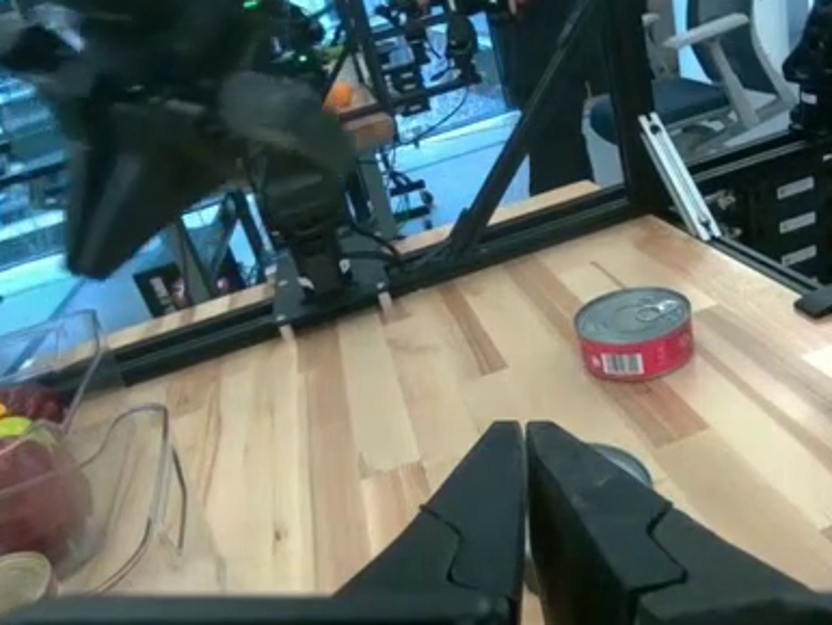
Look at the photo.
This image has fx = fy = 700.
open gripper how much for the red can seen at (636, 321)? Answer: Something like 8 centimeters.
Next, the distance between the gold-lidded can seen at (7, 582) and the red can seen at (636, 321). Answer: My estimate is 43 centimeters.
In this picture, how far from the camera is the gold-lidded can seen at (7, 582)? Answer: Approximately 40 centimeters.
